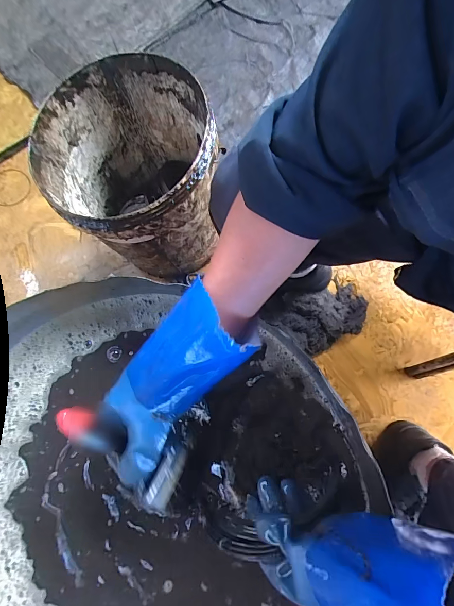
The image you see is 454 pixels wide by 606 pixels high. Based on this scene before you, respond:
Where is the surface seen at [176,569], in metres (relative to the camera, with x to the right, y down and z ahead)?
(-0.059, 0.312, 0.385)

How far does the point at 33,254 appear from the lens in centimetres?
83.9

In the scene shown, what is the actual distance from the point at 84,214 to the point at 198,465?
52.5 cm

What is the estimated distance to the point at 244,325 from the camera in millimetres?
323

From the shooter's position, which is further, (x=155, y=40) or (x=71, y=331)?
(x=155, y=40)

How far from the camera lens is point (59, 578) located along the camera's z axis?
0.393 meters

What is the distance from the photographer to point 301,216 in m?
0.264

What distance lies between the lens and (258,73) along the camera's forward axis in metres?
0.826

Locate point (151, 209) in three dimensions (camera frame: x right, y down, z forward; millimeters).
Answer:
(-114, -141, 494)

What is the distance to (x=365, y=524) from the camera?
0.297m

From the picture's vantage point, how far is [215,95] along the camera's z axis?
0.839 metres

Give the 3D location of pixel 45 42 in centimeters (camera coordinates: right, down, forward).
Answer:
(-54.0, -77.3, 97.5)

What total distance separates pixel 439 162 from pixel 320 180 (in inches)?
3.09

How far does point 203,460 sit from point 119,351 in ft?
0.599

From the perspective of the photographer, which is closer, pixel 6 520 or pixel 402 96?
pixel 402 96

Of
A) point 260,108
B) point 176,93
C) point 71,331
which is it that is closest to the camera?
point 71,331

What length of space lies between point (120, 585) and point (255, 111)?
94.4 cm

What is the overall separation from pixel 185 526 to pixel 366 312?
54.6 cm

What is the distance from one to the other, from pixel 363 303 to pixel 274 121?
0.554 metres

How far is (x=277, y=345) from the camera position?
436 millimetres

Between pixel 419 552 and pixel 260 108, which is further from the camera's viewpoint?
pixel 260 108

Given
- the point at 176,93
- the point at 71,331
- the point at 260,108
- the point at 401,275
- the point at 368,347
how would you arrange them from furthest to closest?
the point at 260,108, the point at 368,347, the point at 176,93, the point at 71,331, the point at 401,275

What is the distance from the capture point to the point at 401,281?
16.77 inches
